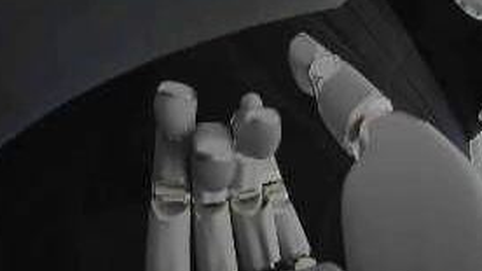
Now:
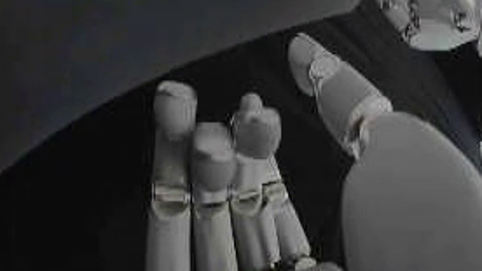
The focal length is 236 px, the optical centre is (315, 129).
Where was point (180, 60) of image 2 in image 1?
[158, 50]
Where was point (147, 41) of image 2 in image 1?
[122, 29]
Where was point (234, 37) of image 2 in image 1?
[215, 28]
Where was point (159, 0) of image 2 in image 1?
out of view
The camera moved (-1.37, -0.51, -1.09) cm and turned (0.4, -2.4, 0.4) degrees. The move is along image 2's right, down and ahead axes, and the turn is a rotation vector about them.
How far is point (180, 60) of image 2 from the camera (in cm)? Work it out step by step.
In image 1: (158, 50)
Lens distortion: too large to triangulate
Estimated depth ≈ 28.6 cm
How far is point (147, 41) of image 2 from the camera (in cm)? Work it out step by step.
In image 1: (122, 29)
Lens distortion: too large to triangulate
Estimated depth ≈ 20.8 cm
